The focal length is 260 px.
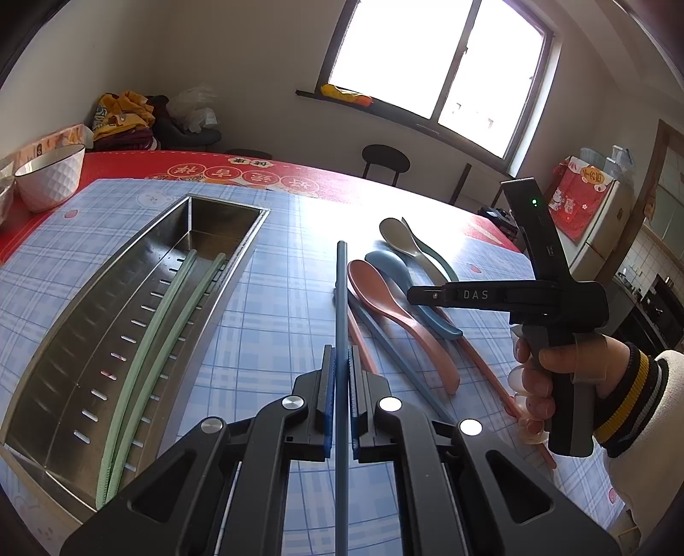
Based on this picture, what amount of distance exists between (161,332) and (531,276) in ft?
2.091

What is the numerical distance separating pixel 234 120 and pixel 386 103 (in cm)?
78.6

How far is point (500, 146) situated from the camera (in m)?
1.406

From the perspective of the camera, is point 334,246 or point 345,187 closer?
point 334,246

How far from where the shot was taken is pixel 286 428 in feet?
0.229

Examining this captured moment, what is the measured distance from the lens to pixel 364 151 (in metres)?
1.165

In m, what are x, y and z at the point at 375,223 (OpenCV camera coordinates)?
(0.057, -0.097, 0.403)

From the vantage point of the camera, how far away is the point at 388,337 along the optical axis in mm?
216

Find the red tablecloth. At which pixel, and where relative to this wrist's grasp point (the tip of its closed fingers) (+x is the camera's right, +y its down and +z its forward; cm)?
(342, 180), offset (0.5, -26.4, 41.8)

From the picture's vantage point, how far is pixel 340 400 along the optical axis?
0.340 ft

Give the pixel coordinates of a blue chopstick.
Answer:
[340, 299]

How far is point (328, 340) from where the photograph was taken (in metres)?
0.195

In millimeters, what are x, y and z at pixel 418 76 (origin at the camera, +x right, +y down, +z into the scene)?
(441, -1162, 1084)

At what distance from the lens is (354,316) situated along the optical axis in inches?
8.73

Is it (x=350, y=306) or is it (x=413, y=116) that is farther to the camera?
(x=413, y=116)

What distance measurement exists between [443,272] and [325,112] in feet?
3.650

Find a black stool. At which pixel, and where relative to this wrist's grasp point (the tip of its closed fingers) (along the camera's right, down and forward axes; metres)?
(384, 162), offset (0.223, -0.636, 1.060)

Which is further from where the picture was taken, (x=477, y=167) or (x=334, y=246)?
(x=477, y=167)

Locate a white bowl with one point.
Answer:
[49,177]

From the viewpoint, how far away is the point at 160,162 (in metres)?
0.394

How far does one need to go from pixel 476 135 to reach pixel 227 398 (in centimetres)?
185.9

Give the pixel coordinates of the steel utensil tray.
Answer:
(56, 342)
